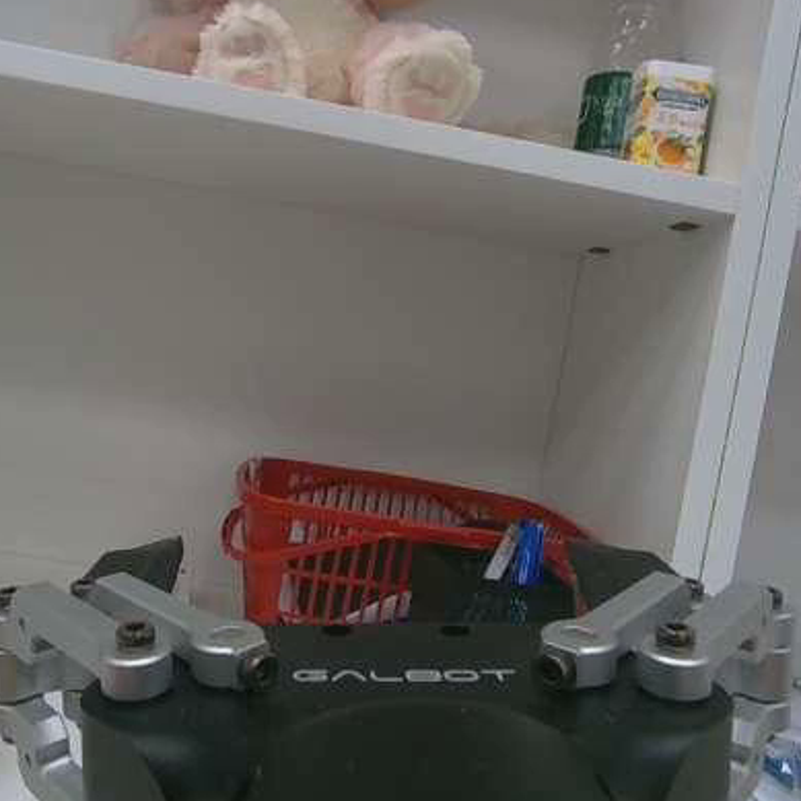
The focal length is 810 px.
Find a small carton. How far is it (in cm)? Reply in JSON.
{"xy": [672, 93], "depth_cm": 49.6}
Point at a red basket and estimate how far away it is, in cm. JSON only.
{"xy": [320, 536], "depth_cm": 50.7}
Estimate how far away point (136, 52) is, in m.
0.574
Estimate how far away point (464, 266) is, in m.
0.683
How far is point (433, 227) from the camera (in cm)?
66.5
